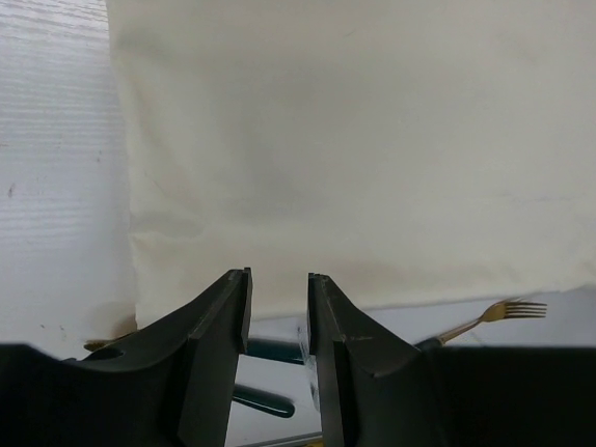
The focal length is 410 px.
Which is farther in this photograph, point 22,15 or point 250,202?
point 250,202

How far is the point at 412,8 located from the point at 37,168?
228 millimetres

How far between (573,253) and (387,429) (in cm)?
42.3

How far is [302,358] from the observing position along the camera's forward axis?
34.7cm

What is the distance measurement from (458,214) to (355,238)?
86 mm

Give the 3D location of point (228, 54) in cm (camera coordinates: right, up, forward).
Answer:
(-3.7, 9.1, 22.0)

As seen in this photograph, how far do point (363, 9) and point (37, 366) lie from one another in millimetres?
240

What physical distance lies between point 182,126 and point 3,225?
4.62 inches

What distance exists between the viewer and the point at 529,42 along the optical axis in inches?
10.50

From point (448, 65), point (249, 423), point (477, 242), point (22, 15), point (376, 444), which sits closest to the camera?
point (376, 444)

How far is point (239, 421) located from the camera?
371 mm

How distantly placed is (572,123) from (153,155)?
0.304 meters

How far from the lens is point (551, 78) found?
0.285 metres

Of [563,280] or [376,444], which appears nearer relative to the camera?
[376,444]

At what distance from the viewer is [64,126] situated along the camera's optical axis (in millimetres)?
214

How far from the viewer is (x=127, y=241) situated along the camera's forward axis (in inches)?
10.03

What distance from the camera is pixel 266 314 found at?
1.036 feet

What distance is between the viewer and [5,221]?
8.96 inches

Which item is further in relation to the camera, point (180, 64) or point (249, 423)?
point (249, 423)

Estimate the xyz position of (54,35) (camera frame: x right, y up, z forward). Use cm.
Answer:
(-11.7, 9.0, 19.5)

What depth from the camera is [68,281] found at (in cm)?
25.6

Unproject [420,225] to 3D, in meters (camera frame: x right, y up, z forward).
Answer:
(0.094, -0.002, 0.315)

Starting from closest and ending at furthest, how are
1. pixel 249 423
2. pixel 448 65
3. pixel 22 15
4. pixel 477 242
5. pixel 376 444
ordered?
pixel 376 444 → pixel 22 15 → pixel 448 65 → pixel 477 242 → pixel 249 423
